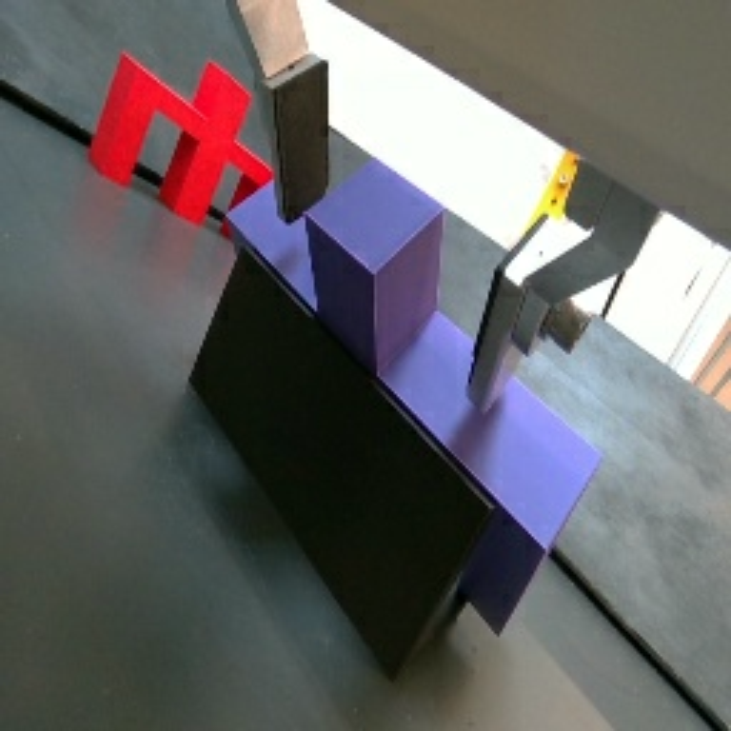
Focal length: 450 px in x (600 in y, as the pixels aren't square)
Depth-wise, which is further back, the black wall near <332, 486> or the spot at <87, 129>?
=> The spot at <87, 129> is the farther one.
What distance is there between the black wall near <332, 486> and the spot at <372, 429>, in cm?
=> roughly 2.0 centimetres
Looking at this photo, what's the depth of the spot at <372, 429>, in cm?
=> That's 14.0 centimetres.
